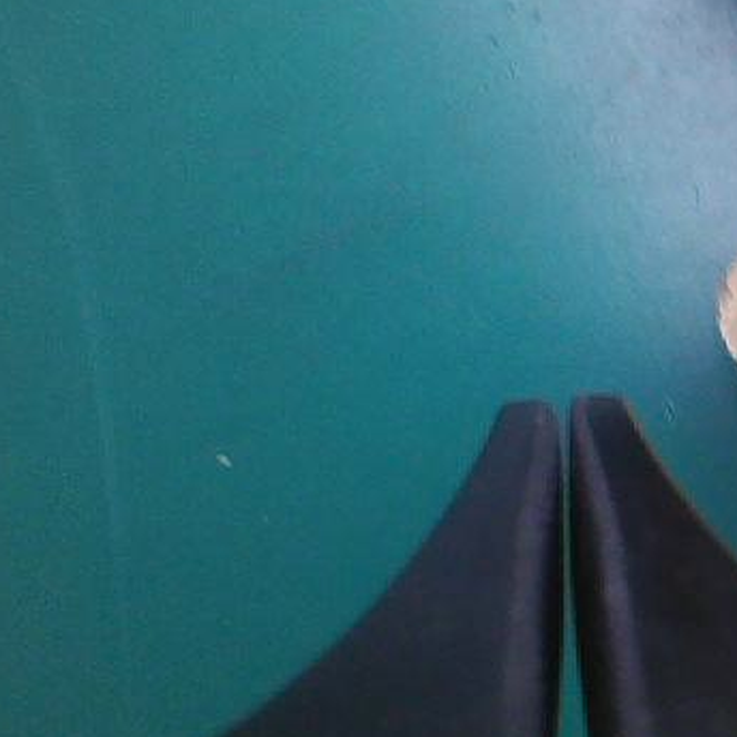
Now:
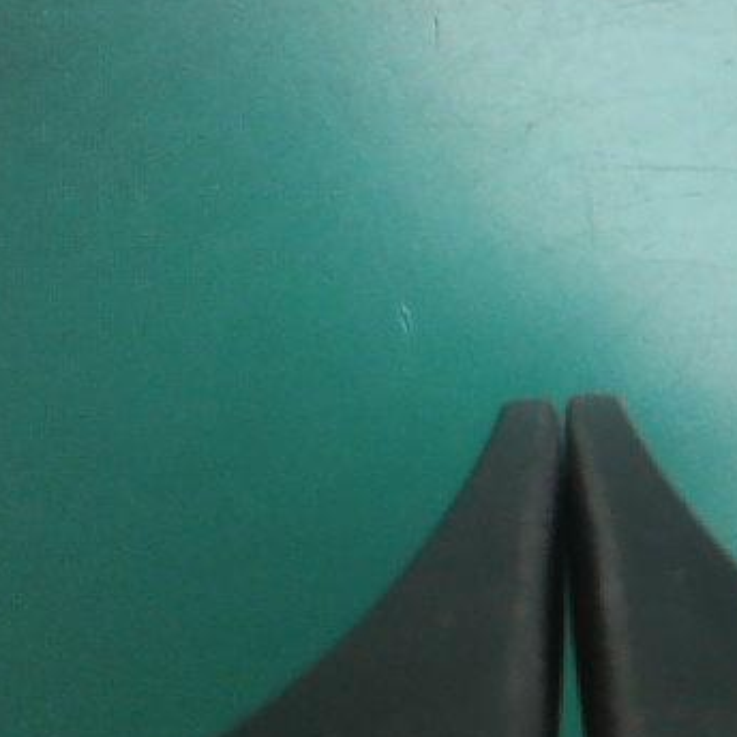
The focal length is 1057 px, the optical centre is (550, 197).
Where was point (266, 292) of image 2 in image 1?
[566, 383]
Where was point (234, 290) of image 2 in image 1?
[543, 380]
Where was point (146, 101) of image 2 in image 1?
[480, 239]
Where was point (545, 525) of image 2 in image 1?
on the gripper
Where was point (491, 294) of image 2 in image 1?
out of view
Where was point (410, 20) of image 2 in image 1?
[673, 178]
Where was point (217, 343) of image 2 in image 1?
hidden
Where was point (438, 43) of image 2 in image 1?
[695, 196]
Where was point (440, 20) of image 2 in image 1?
[696, 178]
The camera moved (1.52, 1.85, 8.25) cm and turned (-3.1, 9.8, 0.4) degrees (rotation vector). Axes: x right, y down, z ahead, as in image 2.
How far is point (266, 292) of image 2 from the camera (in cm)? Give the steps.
In image 1: (566, 383)
Lens distortion: small
Corrected for the turn = (566, 383) rotated by (3.1, -9.8, -0.4) degrees = (386, 327)
Shift in x = 386 - 266 = 120 px
Pixels from centre = 386 - 550 = -164 px
Depth = (focal length * move right - pixels from centre * move ahead) / shift = (1057 * 1.52 - (-164) * 8.25) / 120 = (1606.64 - (-1353)) / 120 = 2959.64 / 120 = 24.7 cm
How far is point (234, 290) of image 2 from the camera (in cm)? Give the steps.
In image 1: (543, 380)
Lens distortion: small
Corrected for the turn = (543, 380) rotated by (3.1, -9.8, -0.4) degrees = (362, 325)
Shift in x = 362 - 234 = 128 px
Pixels from centre = 362 - 550 = -188 px
Depth = (focal length * move right - pixels from centre * move ahead) / shift = (1057 * 1.52 - (-188) * 8.25) / 128 = (1606.64 - (-1551)) / 128 = 3157.64 / 128 = 24.7 cm
